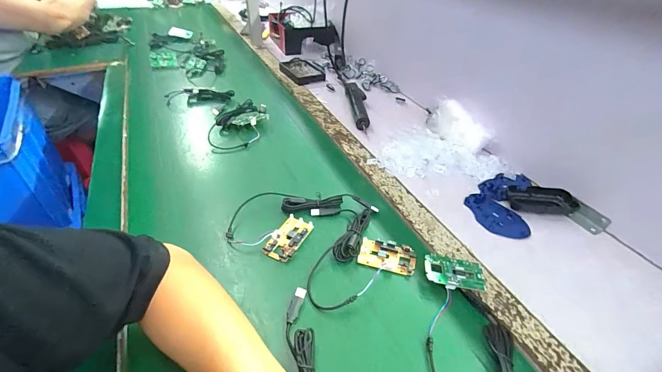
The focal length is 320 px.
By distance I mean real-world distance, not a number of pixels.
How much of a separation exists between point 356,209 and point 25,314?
403 mm

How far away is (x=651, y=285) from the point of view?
464mm

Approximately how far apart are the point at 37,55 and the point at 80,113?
27.6cm

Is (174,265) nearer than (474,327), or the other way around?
(174,265)

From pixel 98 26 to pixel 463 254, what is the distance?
67.81 inches

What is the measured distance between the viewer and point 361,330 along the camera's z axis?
1.267 feet

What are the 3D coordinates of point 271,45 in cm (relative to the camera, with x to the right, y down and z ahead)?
(-24.0, -56.5, 128.8)

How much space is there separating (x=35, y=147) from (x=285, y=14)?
96.5 cm

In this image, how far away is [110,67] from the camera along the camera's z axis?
106.3 cm

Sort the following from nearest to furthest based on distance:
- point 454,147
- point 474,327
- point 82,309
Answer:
point 82,309 < point 474,327 < point 454,147

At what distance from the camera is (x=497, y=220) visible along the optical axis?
54.6 cm

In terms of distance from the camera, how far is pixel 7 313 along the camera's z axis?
0.207 meters

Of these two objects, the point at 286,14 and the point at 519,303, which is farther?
the point at 286,14

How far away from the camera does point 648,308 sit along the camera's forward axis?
438 millimetres

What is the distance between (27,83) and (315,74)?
102.6 cm

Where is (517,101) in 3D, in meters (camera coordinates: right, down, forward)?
(0.583, -0.265, 1.003)

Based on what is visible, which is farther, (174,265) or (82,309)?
(174,265)

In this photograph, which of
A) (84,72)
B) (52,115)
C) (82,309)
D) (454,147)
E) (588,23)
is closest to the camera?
(82,309)

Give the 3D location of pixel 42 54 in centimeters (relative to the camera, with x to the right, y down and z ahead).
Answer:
(-108.5, -49.4, 120.5)

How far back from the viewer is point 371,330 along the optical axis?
387 millimetres

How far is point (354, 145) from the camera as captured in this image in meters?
0.699

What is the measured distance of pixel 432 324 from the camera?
0.394 meters

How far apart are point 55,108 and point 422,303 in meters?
1.430
